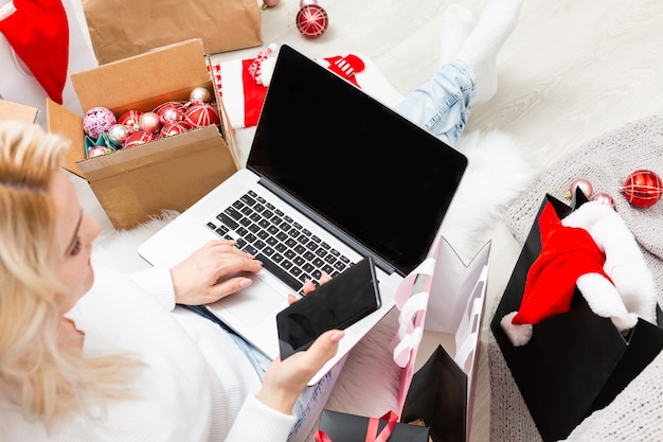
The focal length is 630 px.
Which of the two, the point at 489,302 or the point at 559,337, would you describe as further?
the point at 489,302

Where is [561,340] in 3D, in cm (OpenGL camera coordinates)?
(32, -17, -87)

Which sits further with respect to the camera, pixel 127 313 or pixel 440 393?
pixel 440 393

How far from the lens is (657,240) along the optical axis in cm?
115

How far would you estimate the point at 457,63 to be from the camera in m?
1.27

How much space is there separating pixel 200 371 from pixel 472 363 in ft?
1.13

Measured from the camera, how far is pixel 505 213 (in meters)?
1.24

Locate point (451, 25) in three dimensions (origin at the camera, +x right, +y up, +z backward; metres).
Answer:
(0.26, 0.43, -1.38)

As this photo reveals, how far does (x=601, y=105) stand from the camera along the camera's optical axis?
137 cm

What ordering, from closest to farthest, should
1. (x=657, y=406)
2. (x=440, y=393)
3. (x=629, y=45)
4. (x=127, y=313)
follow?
(x=657, y=406), (x=127, y=313), (x=440, y=393), (x=629, y=45)

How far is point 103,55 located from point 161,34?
139mm

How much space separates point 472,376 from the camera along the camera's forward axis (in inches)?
35.8

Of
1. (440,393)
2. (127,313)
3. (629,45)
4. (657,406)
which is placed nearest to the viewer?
(657,406)

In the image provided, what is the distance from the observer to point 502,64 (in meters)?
1.45

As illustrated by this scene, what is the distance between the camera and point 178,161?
42.8 inches

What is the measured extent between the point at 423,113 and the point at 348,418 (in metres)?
0.63

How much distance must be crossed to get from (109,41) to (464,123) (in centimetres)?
79

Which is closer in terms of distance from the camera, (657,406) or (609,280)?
(657,406)

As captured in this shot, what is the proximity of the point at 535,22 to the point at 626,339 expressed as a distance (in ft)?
3.12

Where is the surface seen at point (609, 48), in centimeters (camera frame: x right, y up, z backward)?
(64, 40, -145)

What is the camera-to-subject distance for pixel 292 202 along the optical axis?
1035 millimetres

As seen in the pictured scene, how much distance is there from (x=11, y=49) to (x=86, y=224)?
29.6 inches

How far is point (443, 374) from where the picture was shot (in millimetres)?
869
